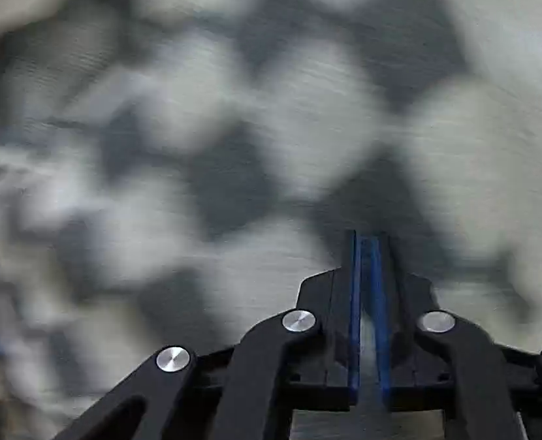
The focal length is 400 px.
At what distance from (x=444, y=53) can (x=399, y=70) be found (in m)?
0.021

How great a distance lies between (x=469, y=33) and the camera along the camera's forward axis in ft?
0.469

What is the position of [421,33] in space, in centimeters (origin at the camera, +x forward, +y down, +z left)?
(15.0, -7.9, -6.3)

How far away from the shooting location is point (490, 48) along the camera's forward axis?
0.139 meters

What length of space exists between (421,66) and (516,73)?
42 millimetres

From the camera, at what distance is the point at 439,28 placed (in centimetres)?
14.7

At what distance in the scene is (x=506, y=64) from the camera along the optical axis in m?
0.137

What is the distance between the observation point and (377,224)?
151 millimetres

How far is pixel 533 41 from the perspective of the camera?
13.1 cm

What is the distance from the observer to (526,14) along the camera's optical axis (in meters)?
0.131

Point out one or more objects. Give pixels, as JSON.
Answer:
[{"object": "checkered knit", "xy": [263, 110]}]

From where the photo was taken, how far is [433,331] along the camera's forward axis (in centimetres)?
7.6

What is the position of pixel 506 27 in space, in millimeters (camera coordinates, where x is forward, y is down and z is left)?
(136, -81, -99)
